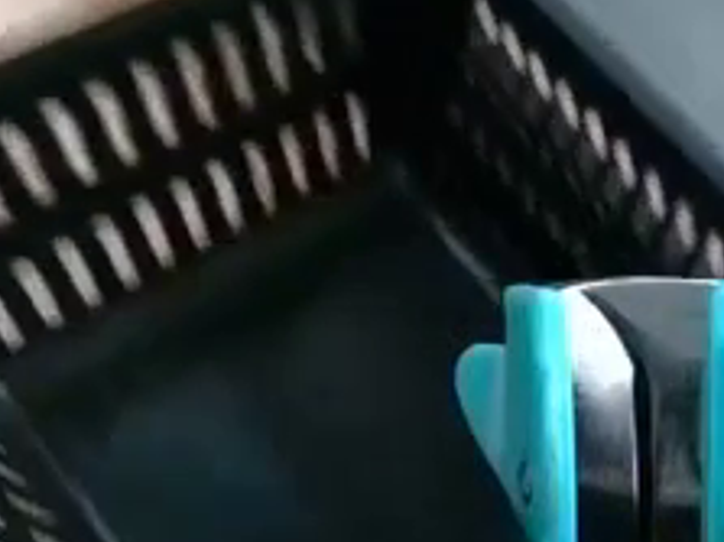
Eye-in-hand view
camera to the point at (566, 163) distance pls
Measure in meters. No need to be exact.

0.16 meters

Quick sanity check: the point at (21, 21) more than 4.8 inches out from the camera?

Yes

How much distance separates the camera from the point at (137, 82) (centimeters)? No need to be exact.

16 centimeters

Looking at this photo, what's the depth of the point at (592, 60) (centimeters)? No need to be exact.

15 centimeters

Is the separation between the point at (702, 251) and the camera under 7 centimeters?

No

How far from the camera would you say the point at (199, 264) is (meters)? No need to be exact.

0.19 meters

